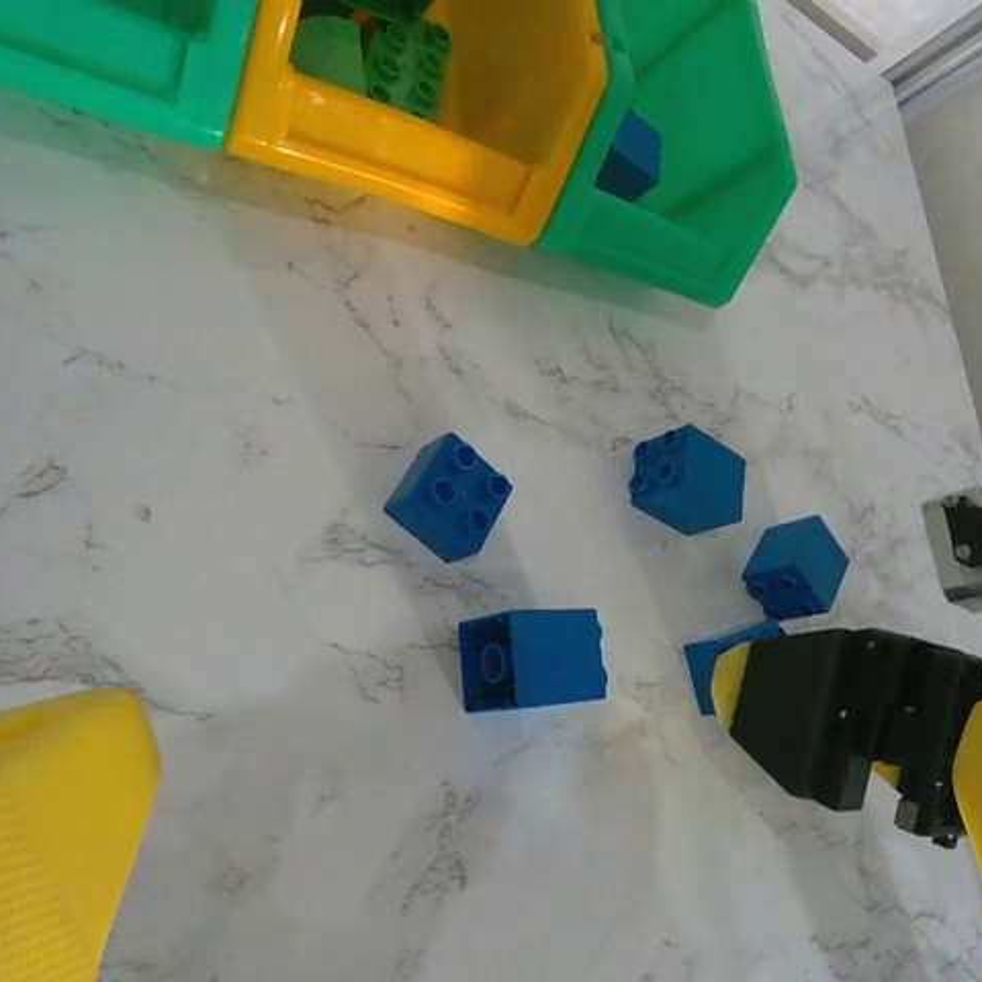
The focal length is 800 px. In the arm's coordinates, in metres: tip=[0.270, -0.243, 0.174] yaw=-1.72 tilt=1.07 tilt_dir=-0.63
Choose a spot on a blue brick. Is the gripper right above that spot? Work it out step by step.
Blue brick: at (530, 659)
Where the gripper would land: (158, 763)
Gap right in the image: about 0.099 m
Gap up in the image: about 0.035 m
Image right, in the arm's axes = (cos(yaw), sin(yaw)) = (cos(-1.72), sin(-1.72)) = (-0.149, -0.989)
Image up, in the arm's axes = (-sin(yaw), cos(yaw)) = (0.989, -0.149)
Move = gap right * image right + gap up * image up = 0.099 * (-0.149, -0.989) + 0.035 * (0.989, -0.149) = (0.020, -0.103) m
New position = tip + move = (0.270, -0.243) + (0.020, -0.103) = (0.290, -0.346) m
Distance to move = sqrt(0.020^2 + (-0.103)^2) = 0.105 m
Lined up (within 0.02 m)? 0.105 >= 0.02, so no
